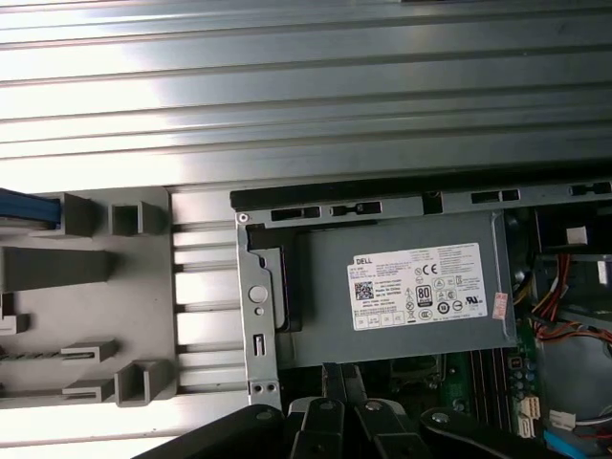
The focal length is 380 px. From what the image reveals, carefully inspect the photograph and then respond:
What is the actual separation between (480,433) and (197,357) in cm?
31.7

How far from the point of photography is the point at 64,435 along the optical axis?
363 mm

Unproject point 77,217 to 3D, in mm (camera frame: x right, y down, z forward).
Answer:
(-211, -15, 348)

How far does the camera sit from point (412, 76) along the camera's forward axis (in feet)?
1.249

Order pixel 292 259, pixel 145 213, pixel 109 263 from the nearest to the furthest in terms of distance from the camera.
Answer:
pixel 292 259, pixel 145 213, pixel 109 263

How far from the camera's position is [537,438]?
34.2 centimetres

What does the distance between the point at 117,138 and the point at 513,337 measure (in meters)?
0.382

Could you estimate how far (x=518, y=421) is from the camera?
34.9 centimetres

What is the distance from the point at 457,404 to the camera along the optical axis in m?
0.350

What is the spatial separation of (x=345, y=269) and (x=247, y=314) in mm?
60

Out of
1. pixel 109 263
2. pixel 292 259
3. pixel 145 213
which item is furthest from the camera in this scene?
pixel 109 263

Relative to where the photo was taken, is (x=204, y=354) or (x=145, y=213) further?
(x=204, y=354)

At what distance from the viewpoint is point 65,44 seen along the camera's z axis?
1.251 ft

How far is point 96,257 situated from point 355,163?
0.859 feet

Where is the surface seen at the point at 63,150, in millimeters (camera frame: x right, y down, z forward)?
(-244, -84, 377)

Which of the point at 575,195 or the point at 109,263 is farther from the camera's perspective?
the point at 109,263

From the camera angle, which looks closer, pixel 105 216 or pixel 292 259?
pixel 292 259

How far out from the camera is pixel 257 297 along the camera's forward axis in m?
0.202

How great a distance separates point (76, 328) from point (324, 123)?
0.314 meters

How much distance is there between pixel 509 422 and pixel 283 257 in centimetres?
29.5

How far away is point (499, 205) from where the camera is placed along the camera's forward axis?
20.9cm

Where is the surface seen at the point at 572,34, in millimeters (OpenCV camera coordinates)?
(274, -204, 384)

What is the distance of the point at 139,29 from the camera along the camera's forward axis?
1.253 ft
